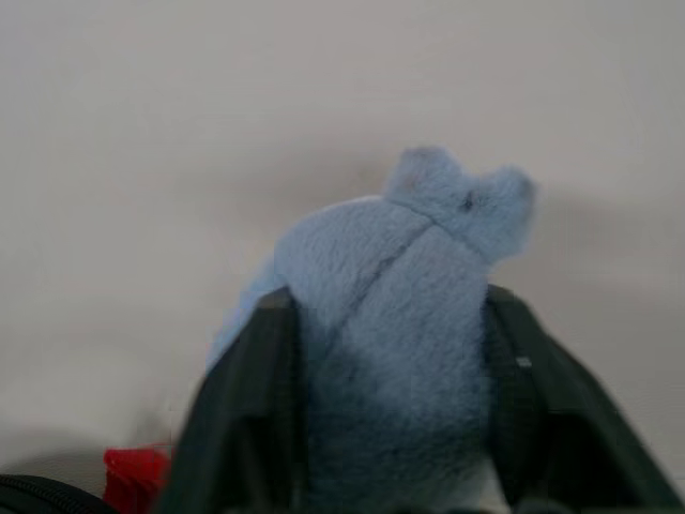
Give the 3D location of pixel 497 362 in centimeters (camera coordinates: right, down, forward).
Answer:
(2.9, 1.9, 7.7)

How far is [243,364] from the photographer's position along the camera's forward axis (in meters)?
0.069

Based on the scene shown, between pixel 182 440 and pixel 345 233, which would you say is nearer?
pixel 182 440

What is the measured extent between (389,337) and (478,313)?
19mm

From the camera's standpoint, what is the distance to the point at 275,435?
0.210 feet

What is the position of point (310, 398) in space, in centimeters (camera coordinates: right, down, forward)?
(-0.5, 2.7, 8.1)

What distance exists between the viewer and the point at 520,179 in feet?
0.321

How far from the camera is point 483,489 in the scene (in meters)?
0.084

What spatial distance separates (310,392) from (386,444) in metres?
0.017

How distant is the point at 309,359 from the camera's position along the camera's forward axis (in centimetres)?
8.1

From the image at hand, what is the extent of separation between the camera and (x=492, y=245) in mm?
92

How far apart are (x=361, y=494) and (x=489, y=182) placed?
70 mm

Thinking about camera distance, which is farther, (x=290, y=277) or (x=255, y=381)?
(x=290, y=277)

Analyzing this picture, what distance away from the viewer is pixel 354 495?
0.252 ft

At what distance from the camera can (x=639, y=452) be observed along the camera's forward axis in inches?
2.40

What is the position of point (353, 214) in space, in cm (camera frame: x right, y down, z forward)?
(0.4, -0.9, 9.2)

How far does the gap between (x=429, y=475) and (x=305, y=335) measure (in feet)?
0.112

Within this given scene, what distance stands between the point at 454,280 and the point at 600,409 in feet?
0.104

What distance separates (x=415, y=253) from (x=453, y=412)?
0.101 feet

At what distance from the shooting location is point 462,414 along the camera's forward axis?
78mm
